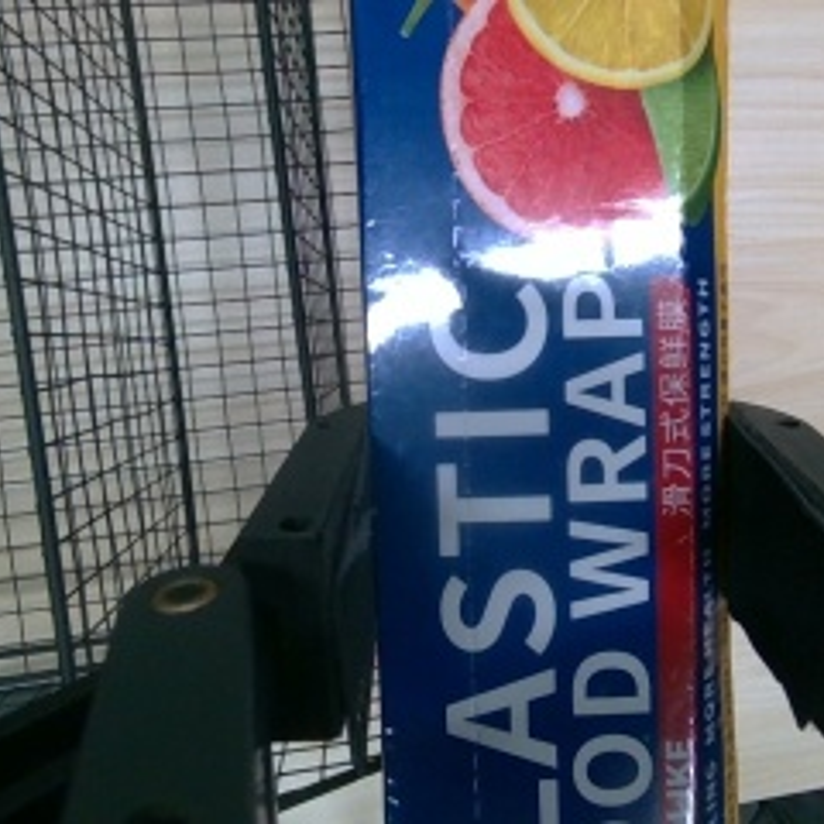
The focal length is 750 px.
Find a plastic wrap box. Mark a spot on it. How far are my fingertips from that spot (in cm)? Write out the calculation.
Where the fingertips would meet: pixel (541, 461), depth ≈ 11.4 cm
Plastic wrap box: pixel (540, 396), depth ≈ 8.7 cm
Ahead = object depth − fingertip depth = 8.7 − 11.4 = -2.7 cm
Right of the fingertips ≈ -0.2 cm
Down from the fingertips ≈ -0.9 cm
Straight-line distance = √(ahead² + right² + down²) = √((-2.7)² + (-0.2)² + (-0.9)²) = 2.9 cm
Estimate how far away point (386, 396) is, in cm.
8.7
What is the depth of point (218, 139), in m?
0.33
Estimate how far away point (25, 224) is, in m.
0.32
